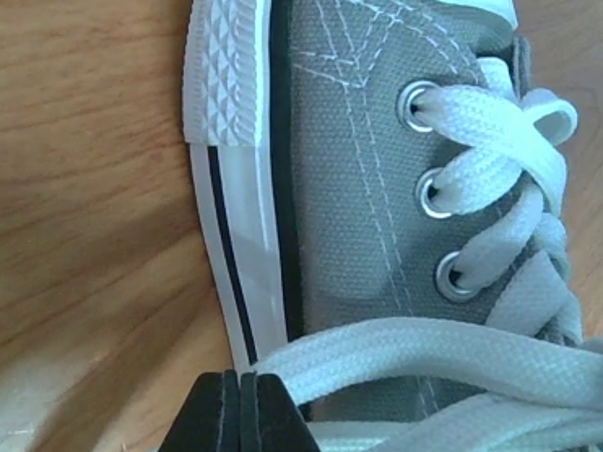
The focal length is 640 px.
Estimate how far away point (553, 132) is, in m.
0.132
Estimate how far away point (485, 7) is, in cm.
13.1
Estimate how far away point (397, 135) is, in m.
0.113
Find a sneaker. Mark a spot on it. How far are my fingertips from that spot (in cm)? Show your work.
Where the fingertips would meet: at (240, 412), depth ~ 9.5 cm
Sneaker: at (381, 171), depth ~ 11.2 cm
Forward = object depth - fingertip depth = 11.2 - 9.5 = 1.7 cm
Right of the fingertips ~ 2.5 cm
Down from the fingertips ~ -3.6 cm
Straight-line distance = sqrt(forward**2 + right**2 + down**2) = sqrt(1.7**2 + 2.5**2 + (-3.6)**2) = 4.7 cm
